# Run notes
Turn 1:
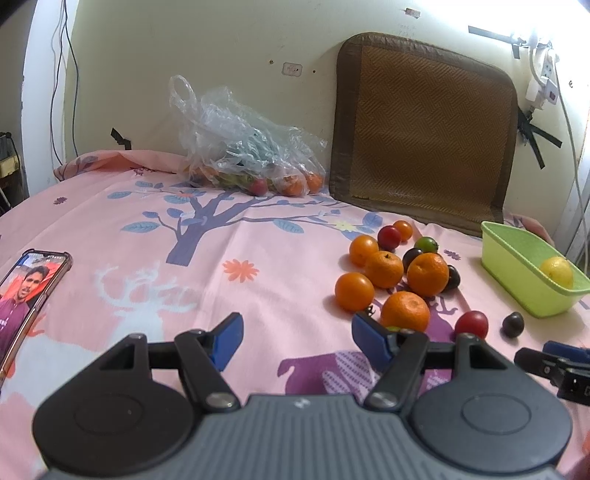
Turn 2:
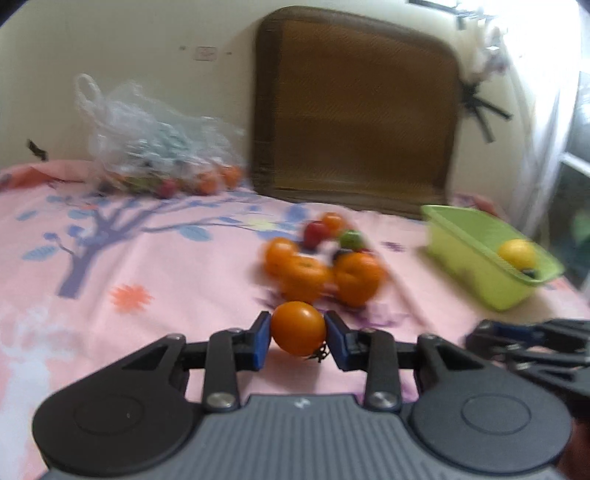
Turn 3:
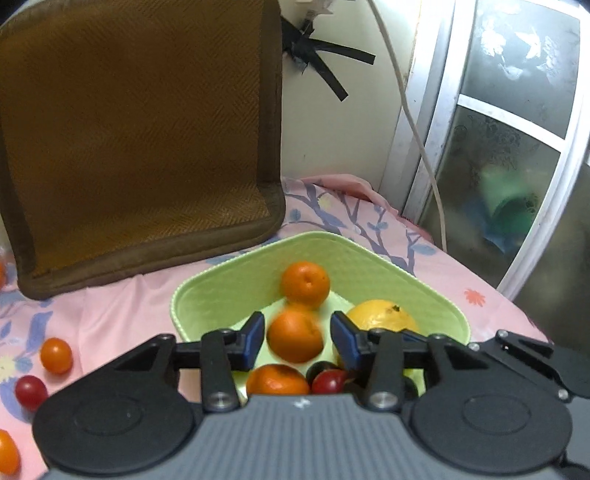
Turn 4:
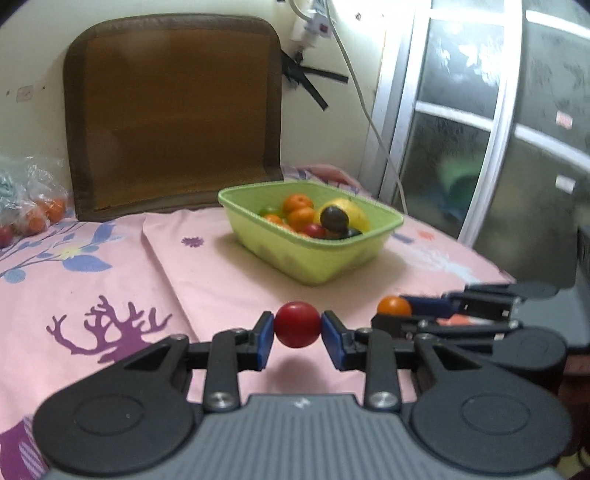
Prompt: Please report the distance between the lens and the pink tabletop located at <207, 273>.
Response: Looks like 244mm.

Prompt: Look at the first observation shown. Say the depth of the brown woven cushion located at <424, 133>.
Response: Around 428mm.

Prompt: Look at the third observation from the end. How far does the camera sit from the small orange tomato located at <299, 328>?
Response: It's 133mm away.

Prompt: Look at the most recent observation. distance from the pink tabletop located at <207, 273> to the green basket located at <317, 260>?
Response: They're about 103mm apart.

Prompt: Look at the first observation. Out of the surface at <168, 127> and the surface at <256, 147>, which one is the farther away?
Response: The farther one is the surface at <168, 127>.

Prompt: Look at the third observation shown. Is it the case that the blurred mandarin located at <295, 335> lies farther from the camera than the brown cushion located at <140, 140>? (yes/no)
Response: No.

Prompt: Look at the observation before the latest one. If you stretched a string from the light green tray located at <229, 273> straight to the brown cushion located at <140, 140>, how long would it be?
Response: Roughly 188mm.

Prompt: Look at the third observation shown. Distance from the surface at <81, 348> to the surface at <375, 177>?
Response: I get 545mm.

